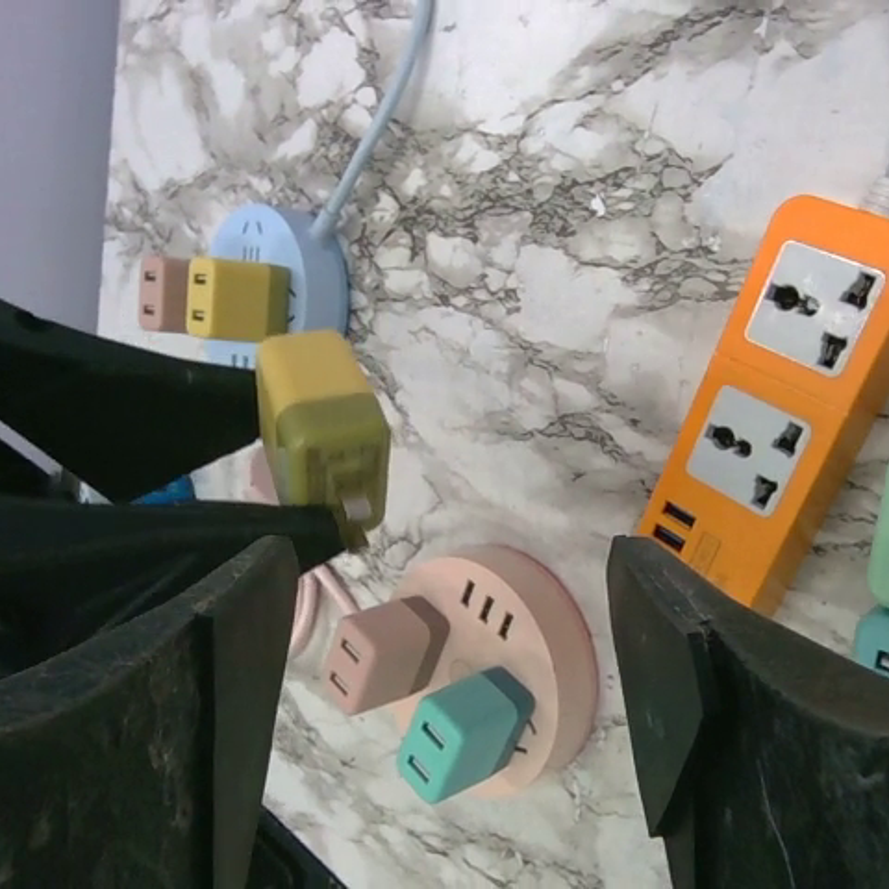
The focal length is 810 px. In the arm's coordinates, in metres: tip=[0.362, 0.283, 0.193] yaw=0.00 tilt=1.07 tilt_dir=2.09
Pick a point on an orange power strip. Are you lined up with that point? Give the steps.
Orange power strip: at (847, 278)
Spot straight below the gripper: (771, 500)
Error right in the picture ≈ 0.024 m
Error up in the picture ≈ 0.067 m
Picture right, in the arm's axes = (cos(yaw), sin(yaw)) = (cos(0.00), sin(0.00)) = (1.000, 0.000)
Picture up, in the arm's axes = (-sin(yaw), cos(yaw)) = (0.000, 1.000)
Move = error right × picture right + error up × picture up = 0.024 × (1.000, 0.000) + 0.067 × (0.000, 1.000) = (0.024, 0.067) m
Goal = tip + move = (0.362, 0.283) + (0.024, 0.067) = (0.386, 0.350) m
Length of the move = √(0.024² + 0.067²) = 0.071 m
Lined up (within 0.02 m)? 0.071 ≥ 0.02, so no
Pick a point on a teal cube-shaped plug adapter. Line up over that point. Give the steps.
Teal cube-shaped plug adapter: at (471, 713)
Spot straight below the gripper: (771, 500)
Error right in the picture ≈ -0.105 m
Error up in the picture ≈ -0.085 m
Picture right, in the arm's axes = (cos(yaw), sin(yaw)) = (cos(0.00), sin(0.00)) = (1.000, 0.000)
Picture up, in the arm's axes = (-sin(yaw), cos(yaw)) = (0.000, 1.000)
Move = error right × picture right + error up × picture up = -0.105 × (1.000, 0.000) + (-0.085) × (0.000, 1.000) = (-0.105, -0.085) m
Goal = tip + move = (0.362, 0.283) + (-0.105, -0.085) = (0.257, 0.198) m
Length of the move = √((-0.105)² + (-0.085)²) = 0.135 m
Lined up to begin with (within 0.02 m)? 0.135 ≥ 0.02, so no
